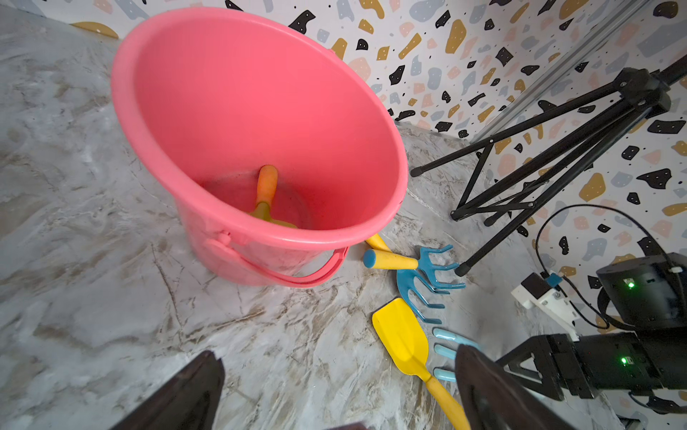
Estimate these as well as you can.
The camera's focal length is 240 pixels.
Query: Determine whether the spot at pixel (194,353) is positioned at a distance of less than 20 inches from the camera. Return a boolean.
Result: true
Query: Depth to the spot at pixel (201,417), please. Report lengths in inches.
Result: 3.2
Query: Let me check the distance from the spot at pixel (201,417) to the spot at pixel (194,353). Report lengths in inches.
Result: 7.4
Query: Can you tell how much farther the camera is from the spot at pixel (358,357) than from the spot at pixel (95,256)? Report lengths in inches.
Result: 2.8
